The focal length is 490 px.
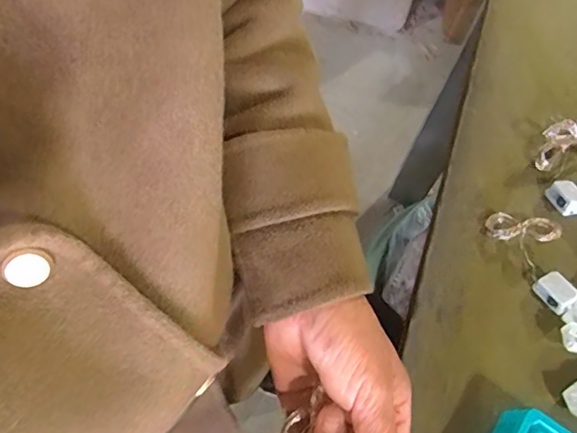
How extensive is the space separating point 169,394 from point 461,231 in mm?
253

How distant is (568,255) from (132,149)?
0.331m

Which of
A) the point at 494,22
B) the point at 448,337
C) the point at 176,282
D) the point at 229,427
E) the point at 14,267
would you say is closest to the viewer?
the point at 14,267

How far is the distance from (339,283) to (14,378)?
0.149 metres

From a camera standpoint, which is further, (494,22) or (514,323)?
(494,22)

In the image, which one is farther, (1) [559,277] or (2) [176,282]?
(1) [559,277]

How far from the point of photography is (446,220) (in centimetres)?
37.5

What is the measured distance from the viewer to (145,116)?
7.28 inches

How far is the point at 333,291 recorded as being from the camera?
0.254 meters

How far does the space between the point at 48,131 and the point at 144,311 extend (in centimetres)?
7.6

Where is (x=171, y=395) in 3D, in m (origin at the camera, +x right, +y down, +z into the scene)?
(-0.050, 0.076, 0.208)

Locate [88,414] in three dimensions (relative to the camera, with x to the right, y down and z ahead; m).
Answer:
(-0.076, 0.075, 0.187)

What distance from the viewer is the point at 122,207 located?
7.61 inches

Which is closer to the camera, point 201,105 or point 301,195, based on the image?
point 201,105

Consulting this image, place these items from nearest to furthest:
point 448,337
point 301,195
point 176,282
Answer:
point 176,282, point 301,195, point 448,337

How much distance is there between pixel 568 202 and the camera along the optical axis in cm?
36.5

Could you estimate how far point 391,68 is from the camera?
1.273 meters

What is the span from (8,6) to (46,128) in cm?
4.0

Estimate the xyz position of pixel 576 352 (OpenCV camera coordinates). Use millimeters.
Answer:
(195, 92, 327)

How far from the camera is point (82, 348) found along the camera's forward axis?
0.626 ft

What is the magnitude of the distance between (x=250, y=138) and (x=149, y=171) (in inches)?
3.56

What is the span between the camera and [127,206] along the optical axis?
0.193 metres

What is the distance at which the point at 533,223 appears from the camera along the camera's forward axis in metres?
0.360
